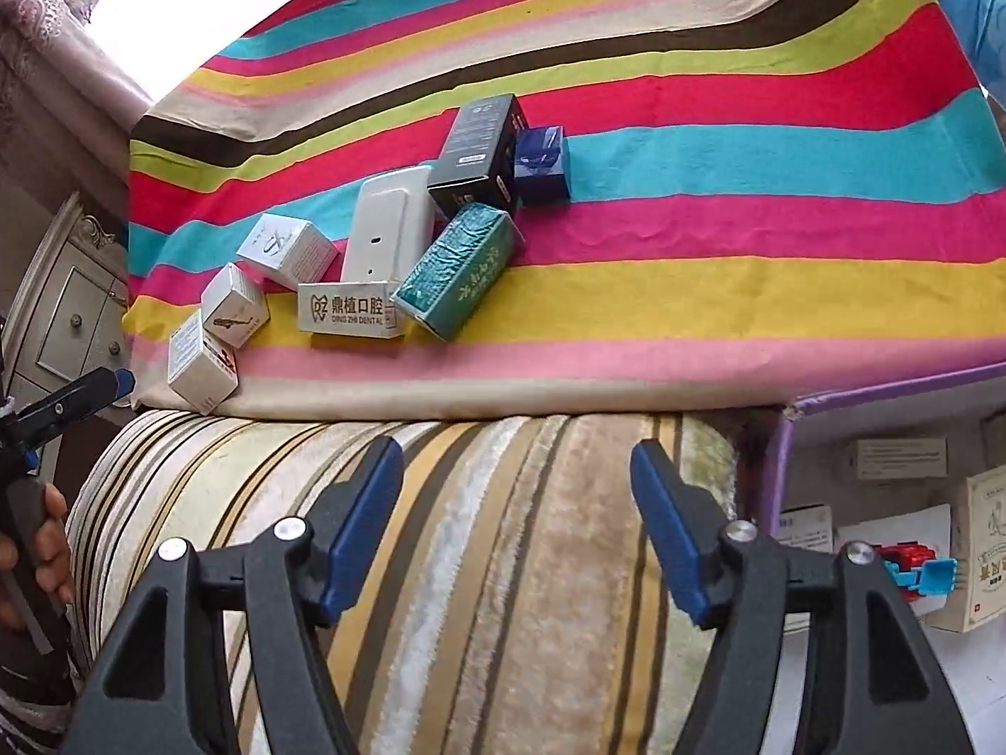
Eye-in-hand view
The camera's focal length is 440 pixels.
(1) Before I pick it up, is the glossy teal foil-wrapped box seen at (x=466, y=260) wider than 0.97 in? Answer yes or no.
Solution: Yes
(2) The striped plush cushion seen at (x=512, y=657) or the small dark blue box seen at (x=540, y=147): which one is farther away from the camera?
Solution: The small dark blue box
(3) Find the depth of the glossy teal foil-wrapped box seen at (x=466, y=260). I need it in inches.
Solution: 8.2 in
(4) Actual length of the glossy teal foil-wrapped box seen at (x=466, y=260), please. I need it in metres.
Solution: 0.069 m
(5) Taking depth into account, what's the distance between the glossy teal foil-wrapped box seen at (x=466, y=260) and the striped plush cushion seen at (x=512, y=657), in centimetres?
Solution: 16.9 cm
